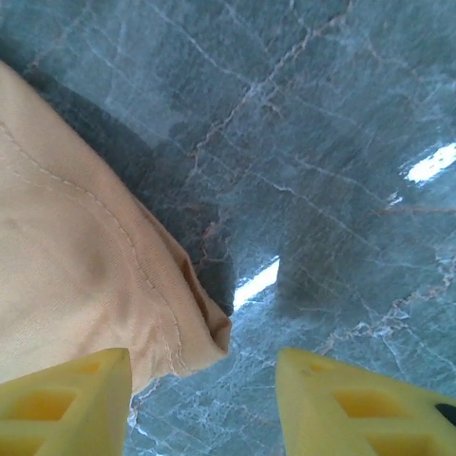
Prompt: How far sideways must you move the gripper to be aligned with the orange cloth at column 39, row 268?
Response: left 1.8 inches

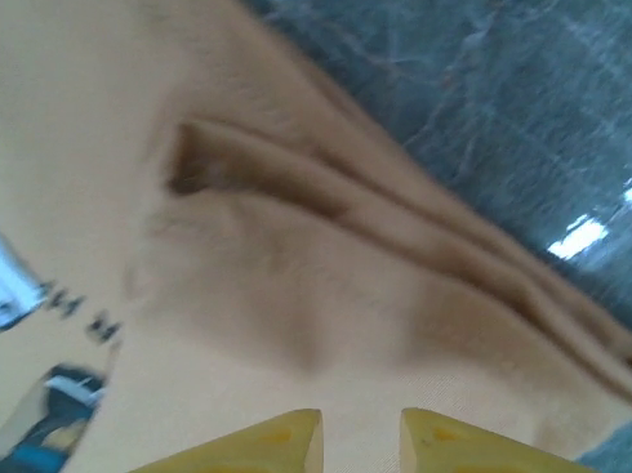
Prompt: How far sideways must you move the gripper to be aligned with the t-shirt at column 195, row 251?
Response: left 1.3 inches

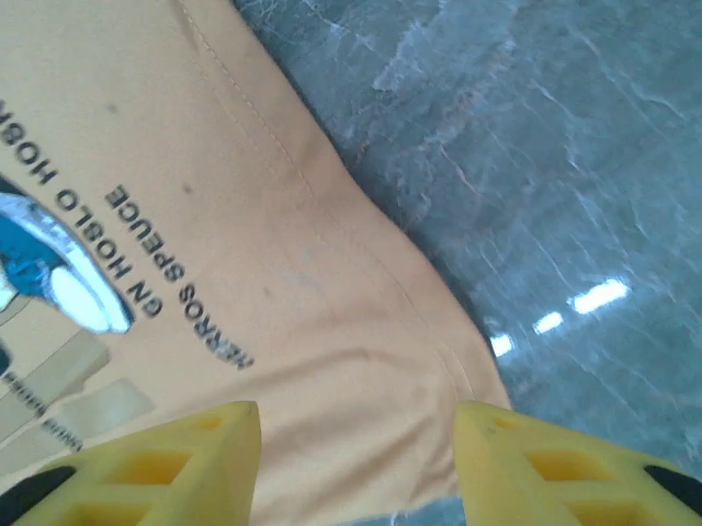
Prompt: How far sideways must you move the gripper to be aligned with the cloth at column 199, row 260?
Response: left 2.1 inches

